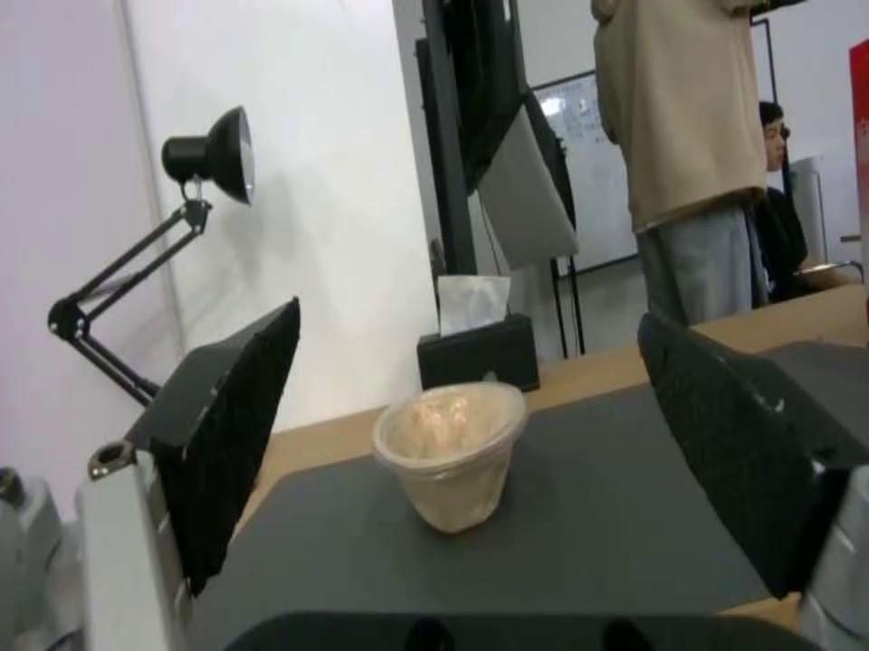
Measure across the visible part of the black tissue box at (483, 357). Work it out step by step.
Actual span ≈ 19.5 cm
Endpoints: (419, 367), (535, 350)
Span in the image = √((535 − 419)² + (367 − 350)²) = 117 px
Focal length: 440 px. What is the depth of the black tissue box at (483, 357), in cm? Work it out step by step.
Distance from the camera = focal length × actual span / span in the image = 440 × 19.5 / 117 = 73.3 cm
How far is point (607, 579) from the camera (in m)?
0.32
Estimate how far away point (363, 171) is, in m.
0.94
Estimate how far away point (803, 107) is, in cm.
299.5
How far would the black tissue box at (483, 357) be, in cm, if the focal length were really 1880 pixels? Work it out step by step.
Distance from the camera = focal length × actual span / span in the image = 1880 × 19.5 / 117 = 313.3 cm
